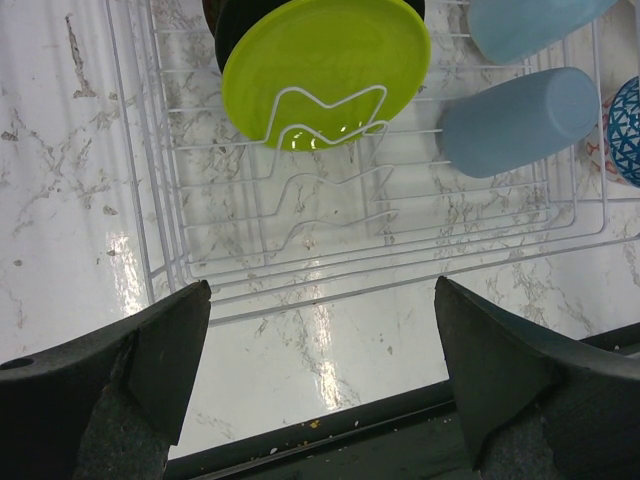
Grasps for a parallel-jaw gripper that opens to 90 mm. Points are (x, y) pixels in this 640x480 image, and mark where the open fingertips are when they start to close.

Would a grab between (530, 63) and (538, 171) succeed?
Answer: Yes

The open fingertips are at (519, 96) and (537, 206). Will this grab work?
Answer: No

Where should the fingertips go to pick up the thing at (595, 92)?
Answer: [[521, 63], [545, 172]]

